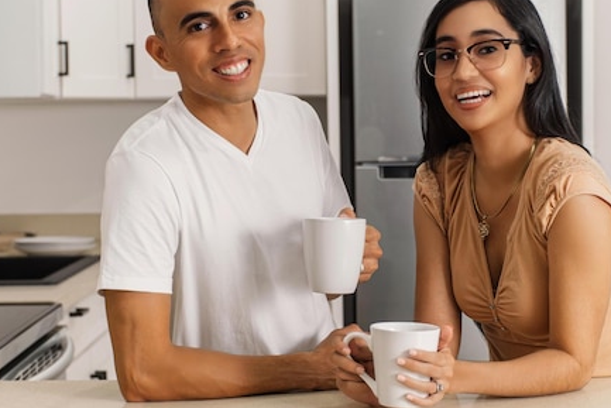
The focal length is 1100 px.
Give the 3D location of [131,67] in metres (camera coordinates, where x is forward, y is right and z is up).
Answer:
(3.96, -0.62, 0.49)

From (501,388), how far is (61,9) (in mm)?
2747

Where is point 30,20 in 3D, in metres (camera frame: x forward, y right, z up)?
(3.69, -0.92, 0.61)

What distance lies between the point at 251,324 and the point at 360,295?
187cm

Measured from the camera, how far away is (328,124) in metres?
3.85

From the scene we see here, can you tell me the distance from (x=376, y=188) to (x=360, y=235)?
2.05 m

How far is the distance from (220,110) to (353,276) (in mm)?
403

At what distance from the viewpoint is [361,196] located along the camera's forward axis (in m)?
3.64

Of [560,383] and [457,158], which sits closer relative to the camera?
[560,383]

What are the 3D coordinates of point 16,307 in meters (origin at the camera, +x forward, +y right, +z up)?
(2.66, -0.70, -0.25)

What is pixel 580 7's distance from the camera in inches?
145

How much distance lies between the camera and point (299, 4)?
3.85m

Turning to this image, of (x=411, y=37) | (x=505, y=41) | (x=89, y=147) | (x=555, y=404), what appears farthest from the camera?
(x=89, y=147)

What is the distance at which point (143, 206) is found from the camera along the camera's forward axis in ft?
5.50

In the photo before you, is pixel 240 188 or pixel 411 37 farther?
pixel 411 37

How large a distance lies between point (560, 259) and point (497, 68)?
36 centimetres

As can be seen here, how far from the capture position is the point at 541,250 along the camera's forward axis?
5.49 feet

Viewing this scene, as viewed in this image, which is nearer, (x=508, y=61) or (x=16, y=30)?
(x=508, y=61)

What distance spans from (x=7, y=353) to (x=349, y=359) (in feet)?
3.03

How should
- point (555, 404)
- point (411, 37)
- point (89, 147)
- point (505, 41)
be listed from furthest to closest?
point (89, 147)
point (411, 37)
point (505, 41)
point (555, 404)

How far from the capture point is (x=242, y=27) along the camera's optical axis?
1788 mm

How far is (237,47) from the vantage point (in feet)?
5.75

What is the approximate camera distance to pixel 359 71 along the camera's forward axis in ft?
11.9
